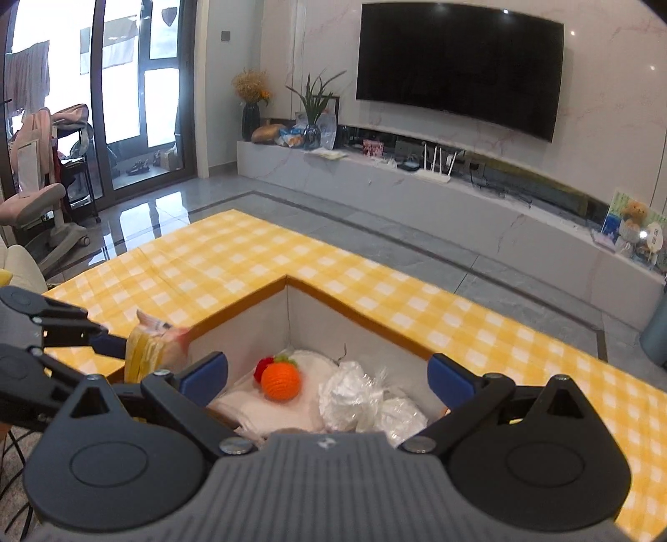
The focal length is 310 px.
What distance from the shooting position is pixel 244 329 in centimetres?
28.9

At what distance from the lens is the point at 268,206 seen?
5.971 ft

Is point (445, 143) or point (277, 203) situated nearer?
point (445, 143)

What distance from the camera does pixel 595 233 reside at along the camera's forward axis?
1158 mm

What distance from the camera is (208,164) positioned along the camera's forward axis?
2.277 metres

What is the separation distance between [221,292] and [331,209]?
142.8 cm

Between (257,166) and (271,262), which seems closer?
(271,262)

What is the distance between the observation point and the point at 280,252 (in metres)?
0.591

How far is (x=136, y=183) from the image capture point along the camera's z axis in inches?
78.34

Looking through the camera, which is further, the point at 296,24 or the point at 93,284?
the point at 296,24

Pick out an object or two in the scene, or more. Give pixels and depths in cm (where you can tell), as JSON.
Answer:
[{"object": "bag", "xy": [146, 355]}, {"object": "orange crocheted fruit", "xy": [280, 380], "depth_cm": 28.3}, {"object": "chair", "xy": [38, 209]}, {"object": "box", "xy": [334, 329], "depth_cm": 30.4}]

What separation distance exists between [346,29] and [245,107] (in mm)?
985

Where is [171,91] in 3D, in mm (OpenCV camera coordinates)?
(-1318, -1555, 1955)

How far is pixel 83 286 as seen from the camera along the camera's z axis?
1.509ft

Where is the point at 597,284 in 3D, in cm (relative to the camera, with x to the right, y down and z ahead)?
(131.9, 1.9, 111.0)

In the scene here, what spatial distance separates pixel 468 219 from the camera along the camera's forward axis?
1454 mm

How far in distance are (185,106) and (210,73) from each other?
13.10 inches

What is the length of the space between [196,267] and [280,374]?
335mm
